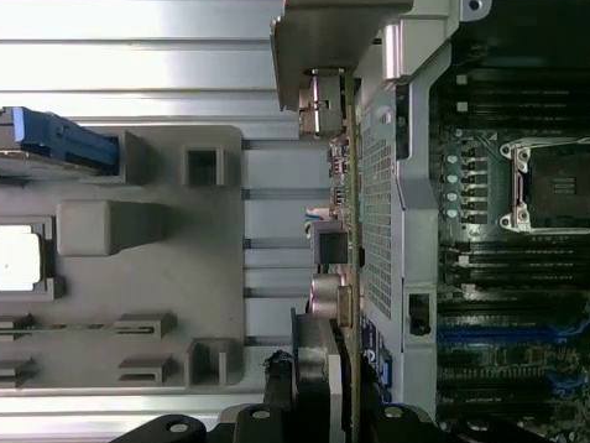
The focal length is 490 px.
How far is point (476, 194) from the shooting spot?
1.226 feet

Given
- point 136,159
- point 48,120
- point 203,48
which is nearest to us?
point 48,120

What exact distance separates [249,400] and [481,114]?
11.49 inches

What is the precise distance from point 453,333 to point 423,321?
0.168 meters

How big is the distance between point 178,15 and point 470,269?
11.96 inches

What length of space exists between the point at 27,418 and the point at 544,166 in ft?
1.510

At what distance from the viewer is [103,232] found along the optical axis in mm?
245

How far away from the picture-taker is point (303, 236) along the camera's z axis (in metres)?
0.394

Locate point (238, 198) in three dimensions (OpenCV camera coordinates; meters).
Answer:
(-0.045, -0.018, 0.388)

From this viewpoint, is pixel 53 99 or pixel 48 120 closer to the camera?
pixel 48 120

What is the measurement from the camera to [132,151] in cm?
36.0

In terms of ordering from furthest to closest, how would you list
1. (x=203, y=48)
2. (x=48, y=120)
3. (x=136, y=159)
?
(x=203, y=48) → (x=136, y=159) → (x=48, y=120)

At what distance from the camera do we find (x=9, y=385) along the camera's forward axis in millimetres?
362

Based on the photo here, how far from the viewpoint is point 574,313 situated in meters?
0.379

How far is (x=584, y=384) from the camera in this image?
380 mm

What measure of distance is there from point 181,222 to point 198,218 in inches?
0.55

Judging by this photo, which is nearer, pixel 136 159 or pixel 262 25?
pixel 136 159

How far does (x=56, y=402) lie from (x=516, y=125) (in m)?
0.428

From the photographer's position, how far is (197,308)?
38.8 centimetres

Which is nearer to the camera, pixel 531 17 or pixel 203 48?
pixel 531 17

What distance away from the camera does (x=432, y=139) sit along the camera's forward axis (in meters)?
0.376

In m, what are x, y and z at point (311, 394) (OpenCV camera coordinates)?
(0.004, 0.041, 0.116)

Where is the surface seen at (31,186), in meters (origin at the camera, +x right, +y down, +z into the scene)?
(-0.206, -0.028, 0.380)
